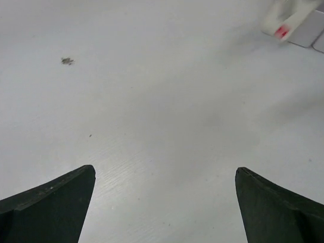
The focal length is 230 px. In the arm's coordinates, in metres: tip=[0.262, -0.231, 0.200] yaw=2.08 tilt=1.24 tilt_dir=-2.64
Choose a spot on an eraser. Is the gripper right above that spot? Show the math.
Eraser: at (283, 25)
Spot straight below the gripper: (165, 202)
Gap right in the image ≈ 0.192 m
Gap up in the image ≈ 0.284 m
Image right, in the arm's axes = (cos(yaw), sin(yaw)) = (cos(2.08), sin(2.08)) = (-0.487, 0.873)
Image up, in the arm's axes = (-sin(yaw), cos(yaw)) = (-0.873, -0.487)
Move = gap right * image right + gap up * image up = 0.192 * (-0.487, 0.873) + 0.284 * (-0.873, -0.487) = (-0.341, 0.029) m
Goal = tip + move = (0.262, -0.231) + (-0.341, 0.029) = (-0.079, -0.202) m
Length of the move = sqrt((-0.341)^2 + 0.029^2) = 0.342 m
Lined up (within 0.02 m)? 0.342 >= 0.02, so no
